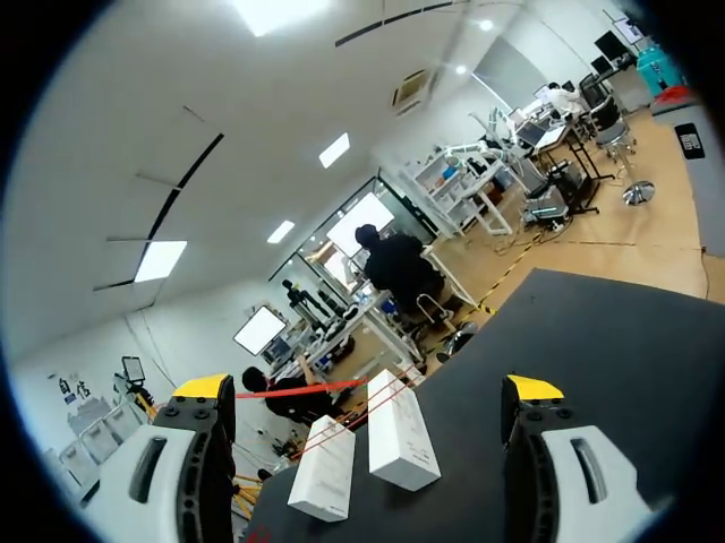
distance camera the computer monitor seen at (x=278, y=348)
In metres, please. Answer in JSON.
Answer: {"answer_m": 2.556}
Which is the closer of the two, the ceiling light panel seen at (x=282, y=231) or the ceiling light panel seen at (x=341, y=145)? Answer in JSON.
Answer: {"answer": "ceiling light panel seen at (x=341, y=145)"}
